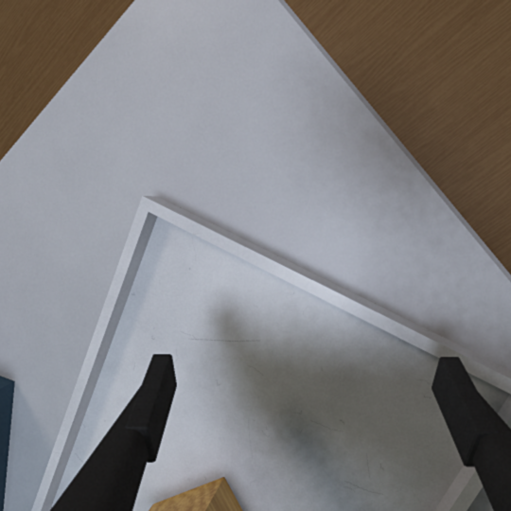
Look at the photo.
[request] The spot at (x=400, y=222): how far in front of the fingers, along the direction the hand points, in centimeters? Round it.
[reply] approx. 5 cm
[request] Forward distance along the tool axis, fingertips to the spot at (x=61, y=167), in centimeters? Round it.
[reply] approx. 10 cm
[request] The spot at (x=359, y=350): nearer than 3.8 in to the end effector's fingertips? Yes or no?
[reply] yes
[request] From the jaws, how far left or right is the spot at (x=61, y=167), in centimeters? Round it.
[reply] 12 cm to the left
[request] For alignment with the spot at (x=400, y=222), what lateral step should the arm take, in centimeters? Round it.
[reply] 4 cm to the right
